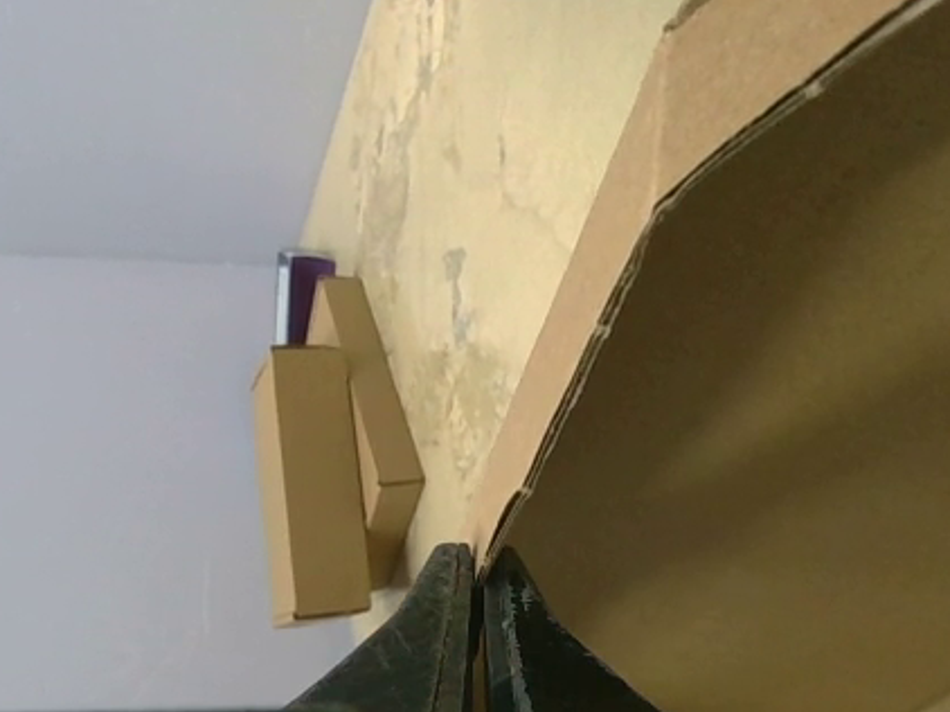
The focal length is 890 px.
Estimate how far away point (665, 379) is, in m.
0.124
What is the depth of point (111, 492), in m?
0.767
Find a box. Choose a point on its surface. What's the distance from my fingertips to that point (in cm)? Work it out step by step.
Where the fingertips would meet: pixel (480, 569), depth ≈ 14.9 cm
Box: pixel (302, 386), depth ≈ 58.9 cm
Forward = object depth − fingertip depth = 58.9 − 14.9 = 44.0 cm
Right of the fingertips ≈ -12.2 cm
Down from the fingertips ≈ -6.8 cm
Distance = √(forward² + right² + down²) = √(44.0² + (-12.2)² + (-6.8)²) = 46.2 cm
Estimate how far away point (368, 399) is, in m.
0.597
